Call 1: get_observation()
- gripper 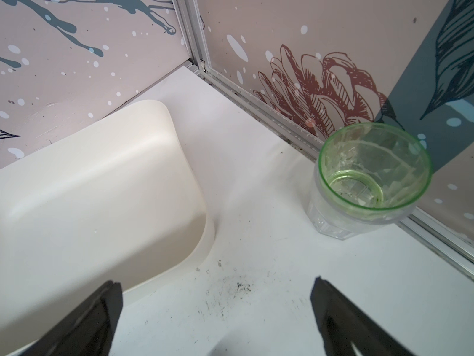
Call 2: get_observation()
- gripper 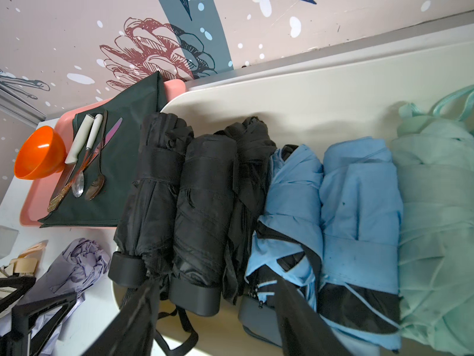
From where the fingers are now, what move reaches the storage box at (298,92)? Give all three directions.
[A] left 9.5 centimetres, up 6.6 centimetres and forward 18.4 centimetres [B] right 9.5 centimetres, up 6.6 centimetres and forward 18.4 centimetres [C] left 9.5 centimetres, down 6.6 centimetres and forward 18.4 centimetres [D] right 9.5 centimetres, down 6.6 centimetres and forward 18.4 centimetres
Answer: B
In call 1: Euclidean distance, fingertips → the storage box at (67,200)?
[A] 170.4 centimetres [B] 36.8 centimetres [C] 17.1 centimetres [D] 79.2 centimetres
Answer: B
